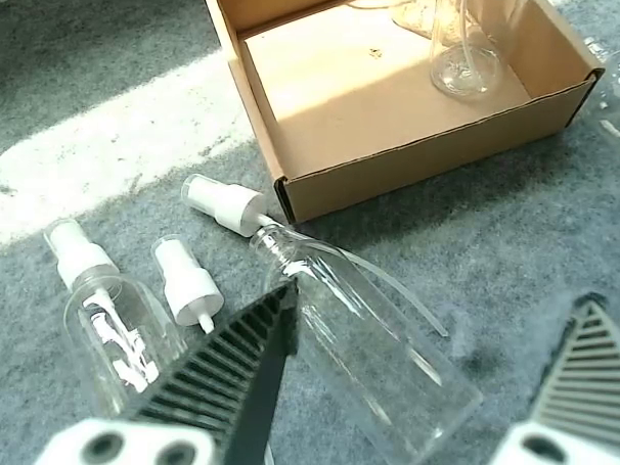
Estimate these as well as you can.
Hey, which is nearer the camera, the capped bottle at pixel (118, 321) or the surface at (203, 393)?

the surface at (203, 393)

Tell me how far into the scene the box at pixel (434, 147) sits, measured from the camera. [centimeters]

20.9 cm

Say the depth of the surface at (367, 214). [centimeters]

23.2 cm

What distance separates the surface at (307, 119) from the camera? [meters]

0.260 m

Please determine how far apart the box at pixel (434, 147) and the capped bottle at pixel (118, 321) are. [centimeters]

16.5 cm

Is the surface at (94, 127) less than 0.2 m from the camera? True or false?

false

